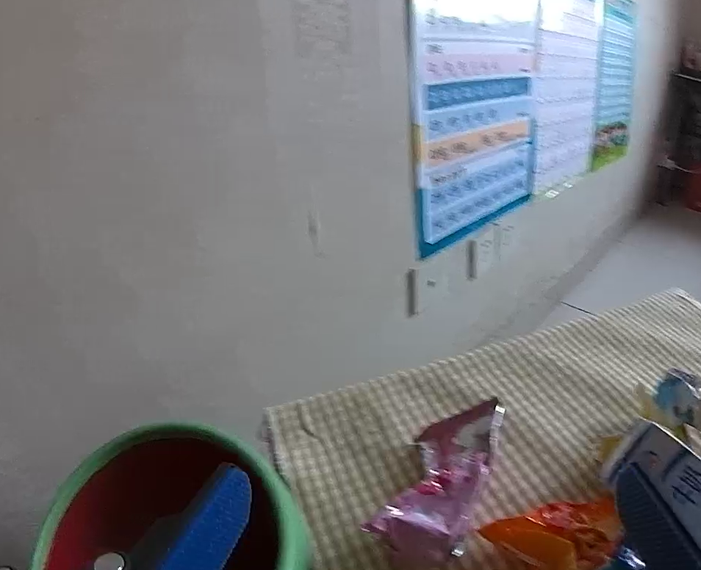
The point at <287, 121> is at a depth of 49 cm.
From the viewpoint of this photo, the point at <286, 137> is 50 cm away.
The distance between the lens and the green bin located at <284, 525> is 26 cm.
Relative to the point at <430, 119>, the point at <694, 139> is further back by 118 cm.
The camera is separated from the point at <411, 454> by 34 cm.
